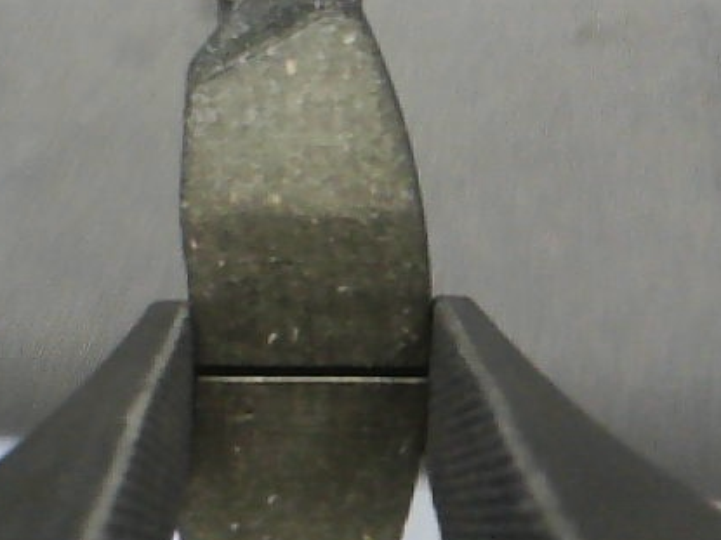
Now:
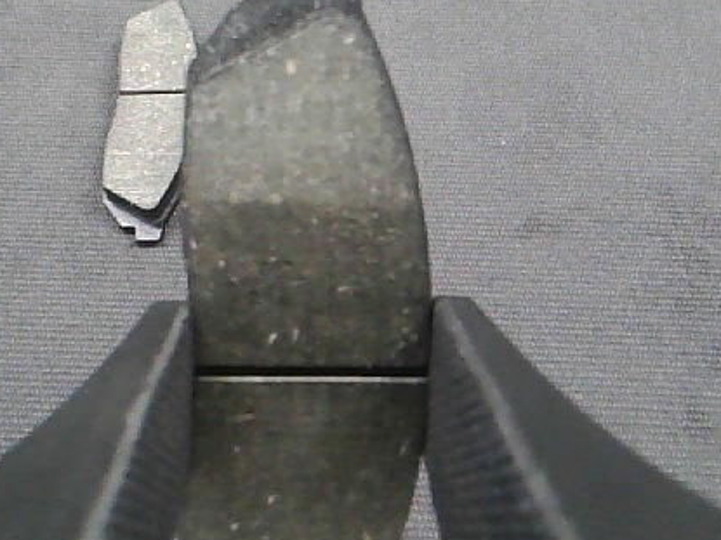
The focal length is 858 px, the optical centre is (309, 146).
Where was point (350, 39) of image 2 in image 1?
moved
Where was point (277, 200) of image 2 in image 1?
moved
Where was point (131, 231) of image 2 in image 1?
hidden
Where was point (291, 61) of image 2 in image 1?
moved
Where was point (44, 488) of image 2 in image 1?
on the gripper
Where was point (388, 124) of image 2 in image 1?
moved
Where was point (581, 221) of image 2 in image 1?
[631, 32]
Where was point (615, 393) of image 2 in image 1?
[658, 161]
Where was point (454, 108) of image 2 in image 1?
out of view
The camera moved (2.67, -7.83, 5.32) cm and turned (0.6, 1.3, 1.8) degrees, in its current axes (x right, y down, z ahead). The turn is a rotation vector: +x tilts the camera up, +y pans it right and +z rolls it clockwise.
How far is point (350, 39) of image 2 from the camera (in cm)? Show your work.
Match in image 1: it moved, so can't triangulate
Depth ~ 11.7 cm
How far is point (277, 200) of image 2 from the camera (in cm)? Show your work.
Match in image 1: it moved, so can't triangulate
Depth ~ 11.5 cm
